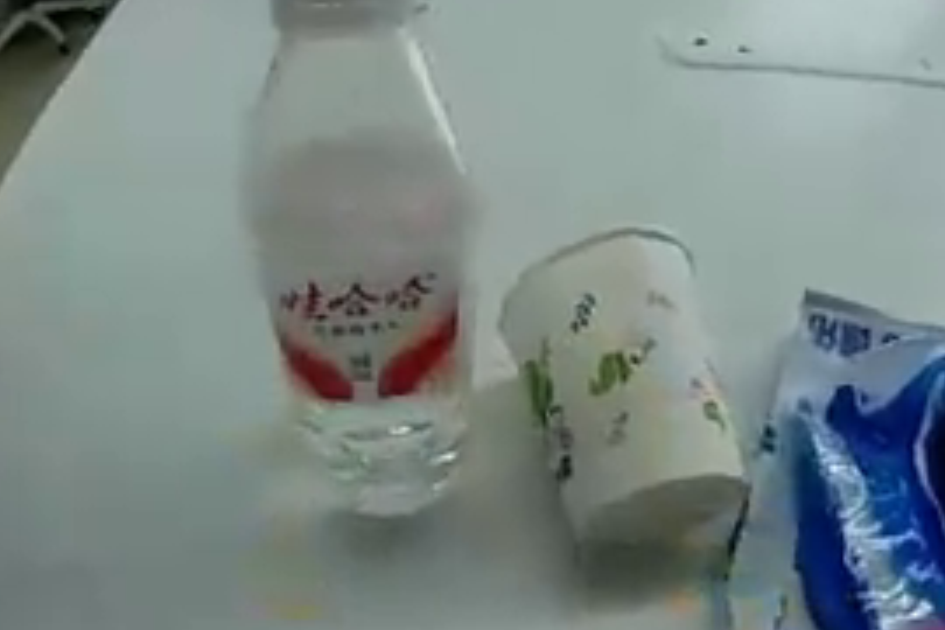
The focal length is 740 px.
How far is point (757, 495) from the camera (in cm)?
23.1
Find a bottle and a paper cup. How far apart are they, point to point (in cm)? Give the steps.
Bottle: pixel (358, 187), depth ≈ 14.2 cm
Paper cup: pixel (607, 341), depth ≈ 21.0 cm
Difference in the image plane ≈ 6.2 cm
Depth difference = 21.0 - 14.2 = 6.8 cm
Total distance = √(difference in the image plane² + depth difference²) = √(6.2² + 6.8²) = 9.2 cm
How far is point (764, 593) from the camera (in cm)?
21.1
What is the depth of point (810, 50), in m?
0.536
